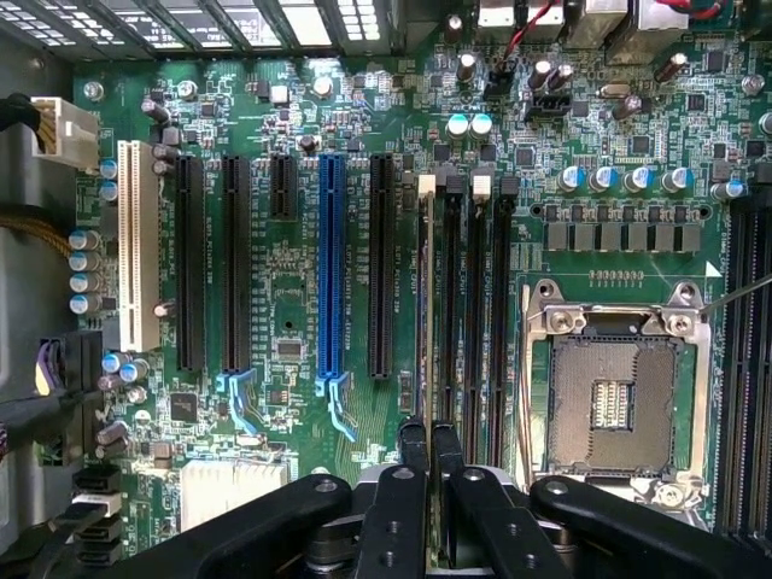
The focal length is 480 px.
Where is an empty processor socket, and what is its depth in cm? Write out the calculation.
Pixel: (614, 404)
Edge pixels: (608, 472), (615, 335)
Size in the image = √((615 − 608)² + (472 − 335)²) = 137 px
Actual size ≈ 5.7 cm
Depth = focal length × actual size / size in the image = 480 × 5.7 / 137 = 20.0 cm
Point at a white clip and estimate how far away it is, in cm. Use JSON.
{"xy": [426, 183], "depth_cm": 17.8}
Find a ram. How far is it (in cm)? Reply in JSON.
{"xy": [426, 314], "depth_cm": 19.4}
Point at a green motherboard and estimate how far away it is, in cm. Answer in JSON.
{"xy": [288, 303], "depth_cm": 20.3}
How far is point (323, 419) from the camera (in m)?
0.20
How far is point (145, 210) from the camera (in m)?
0.19
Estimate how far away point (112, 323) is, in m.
0.21
